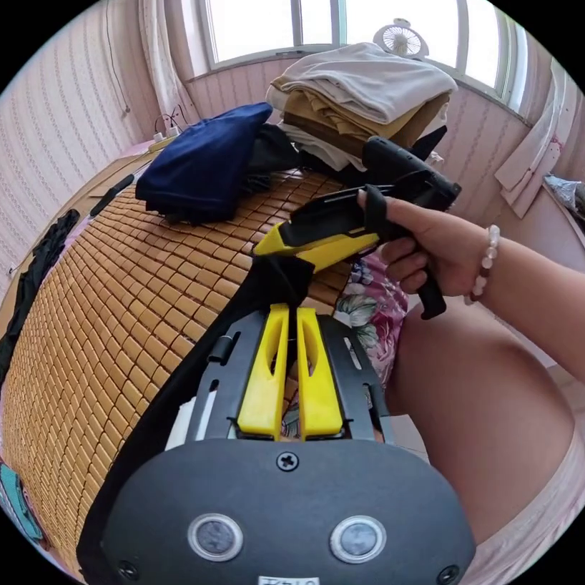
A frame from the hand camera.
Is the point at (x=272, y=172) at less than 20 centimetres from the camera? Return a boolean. false
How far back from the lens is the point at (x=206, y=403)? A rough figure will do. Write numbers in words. six centimetres
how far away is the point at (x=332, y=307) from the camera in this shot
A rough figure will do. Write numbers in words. twenty-three centimetres
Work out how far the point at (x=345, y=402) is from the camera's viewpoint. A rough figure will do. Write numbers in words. six centimetres
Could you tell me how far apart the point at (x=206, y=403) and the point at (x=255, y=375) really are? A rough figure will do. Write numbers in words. two centimetres
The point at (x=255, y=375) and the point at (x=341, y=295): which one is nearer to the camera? the point at (x=255, y=375)
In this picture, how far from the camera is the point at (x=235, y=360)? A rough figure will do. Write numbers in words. eight centimetres
